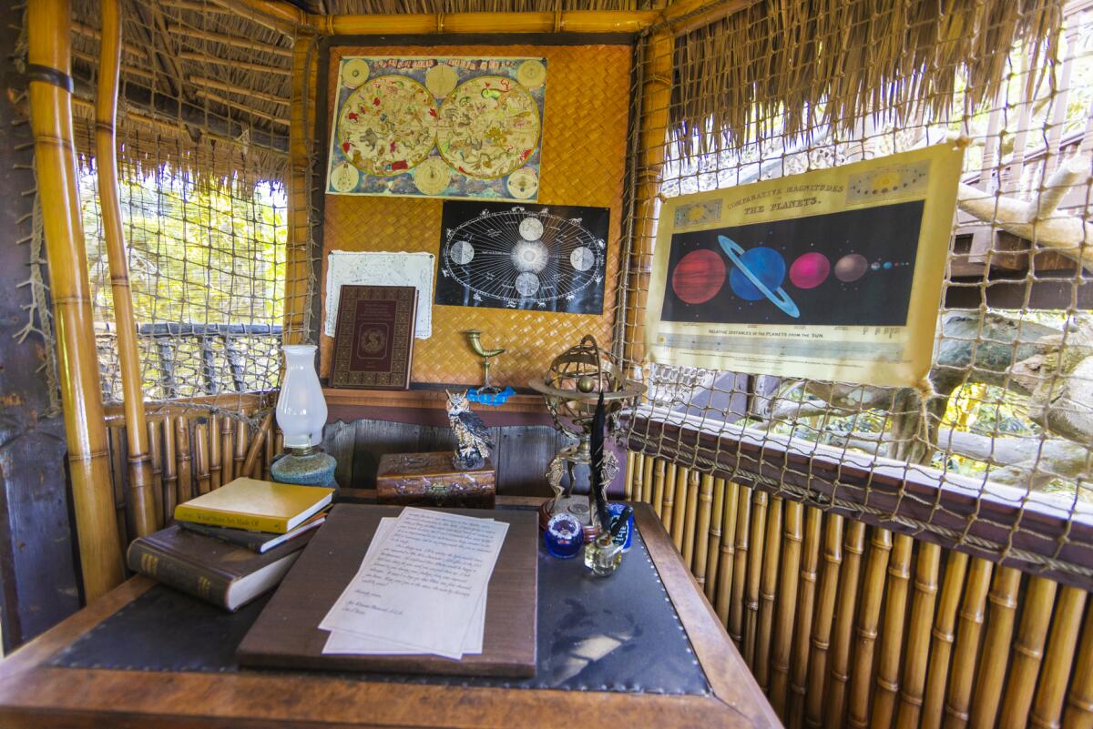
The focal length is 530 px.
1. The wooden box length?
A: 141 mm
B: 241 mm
B: 241 mm
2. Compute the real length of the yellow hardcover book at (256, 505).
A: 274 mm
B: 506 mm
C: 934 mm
A: 274 mm
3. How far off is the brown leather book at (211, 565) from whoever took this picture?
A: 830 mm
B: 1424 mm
A: 830 mm
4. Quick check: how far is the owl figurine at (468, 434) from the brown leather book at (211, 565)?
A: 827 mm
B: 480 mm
B: 480 mm
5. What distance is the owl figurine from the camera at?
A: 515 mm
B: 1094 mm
B: 1094 mm
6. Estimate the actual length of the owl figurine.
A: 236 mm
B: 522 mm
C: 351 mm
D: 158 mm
D: 158 mm
